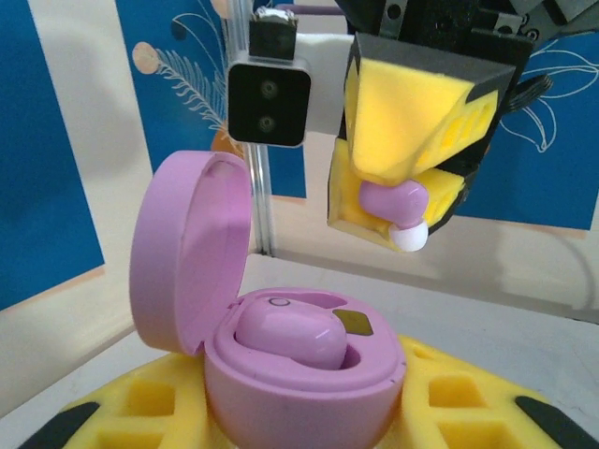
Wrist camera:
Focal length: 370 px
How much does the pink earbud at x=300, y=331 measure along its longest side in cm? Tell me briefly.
That's around 2.0 cm.
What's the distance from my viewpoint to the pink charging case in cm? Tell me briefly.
5.6 cm from the camera.
